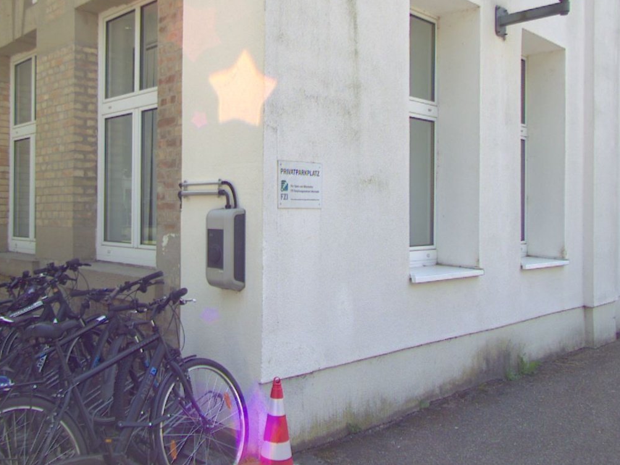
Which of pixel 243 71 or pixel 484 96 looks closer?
pixel 243 71

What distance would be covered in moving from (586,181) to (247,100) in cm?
532

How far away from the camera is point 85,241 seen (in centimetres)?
547

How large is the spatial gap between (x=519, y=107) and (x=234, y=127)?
11.5 feet

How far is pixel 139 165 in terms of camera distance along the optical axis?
5.14 m

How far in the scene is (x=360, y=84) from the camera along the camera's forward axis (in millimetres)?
4390

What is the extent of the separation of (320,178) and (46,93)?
3.24 m

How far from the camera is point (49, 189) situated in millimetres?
5696

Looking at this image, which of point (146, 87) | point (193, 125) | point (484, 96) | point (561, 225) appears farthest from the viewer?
point (561, 225)

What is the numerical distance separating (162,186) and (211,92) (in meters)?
0.90

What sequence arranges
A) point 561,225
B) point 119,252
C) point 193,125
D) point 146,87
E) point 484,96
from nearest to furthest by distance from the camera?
point 193,125
point 146,87
point 119,252
point 484,96
point 561,225

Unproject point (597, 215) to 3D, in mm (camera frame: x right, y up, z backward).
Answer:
(3221, 192, -7716)

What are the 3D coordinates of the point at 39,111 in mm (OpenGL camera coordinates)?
(-2702, 1168, -5770)

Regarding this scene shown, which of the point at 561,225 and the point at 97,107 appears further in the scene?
the point at 561,225

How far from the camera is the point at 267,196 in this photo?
3.69 meters

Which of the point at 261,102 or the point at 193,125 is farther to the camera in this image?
the point at 193,125

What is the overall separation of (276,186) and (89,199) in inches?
101

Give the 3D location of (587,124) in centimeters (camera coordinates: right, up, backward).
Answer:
(313, 121, -771)

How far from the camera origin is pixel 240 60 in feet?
12.4

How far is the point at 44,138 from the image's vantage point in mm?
5723

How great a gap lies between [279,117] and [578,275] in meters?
4.98

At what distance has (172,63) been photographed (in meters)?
4.42

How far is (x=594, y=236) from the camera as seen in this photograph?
25.4 feet
